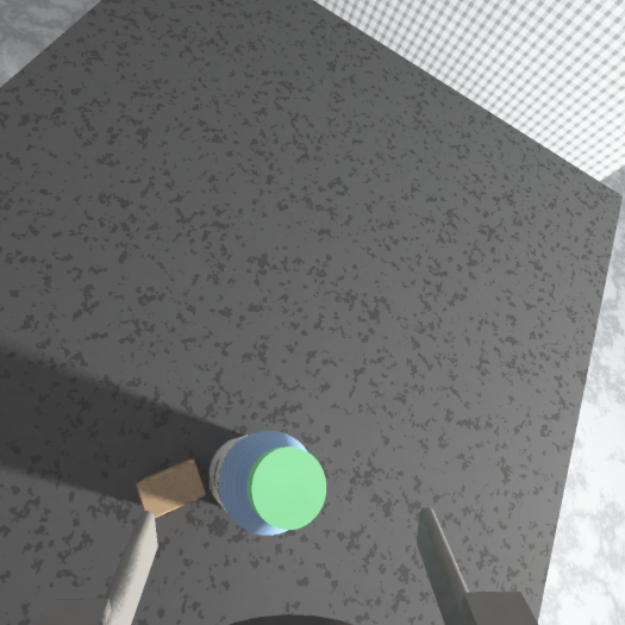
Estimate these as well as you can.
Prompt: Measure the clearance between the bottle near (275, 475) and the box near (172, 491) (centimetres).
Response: 0.5 centimetres

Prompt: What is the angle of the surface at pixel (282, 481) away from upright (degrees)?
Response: 90 deg

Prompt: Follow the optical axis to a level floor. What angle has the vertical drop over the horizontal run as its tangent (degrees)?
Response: 66 deg

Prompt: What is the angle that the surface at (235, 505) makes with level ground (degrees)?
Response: 69 deg

